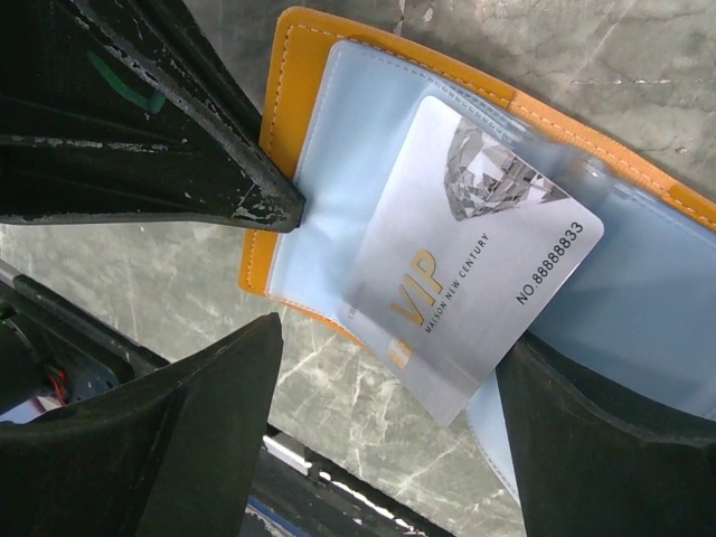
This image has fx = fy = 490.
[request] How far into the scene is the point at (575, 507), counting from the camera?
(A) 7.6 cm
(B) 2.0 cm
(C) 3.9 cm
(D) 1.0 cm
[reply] (A)
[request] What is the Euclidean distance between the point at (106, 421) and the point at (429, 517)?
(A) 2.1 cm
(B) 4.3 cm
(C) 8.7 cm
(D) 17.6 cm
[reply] (D)
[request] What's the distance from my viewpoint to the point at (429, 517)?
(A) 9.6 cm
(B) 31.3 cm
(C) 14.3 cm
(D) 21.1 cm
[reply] (D)
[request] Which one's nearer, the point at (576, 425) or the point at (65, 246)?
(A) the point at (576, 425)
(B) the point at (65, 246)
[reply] (A)
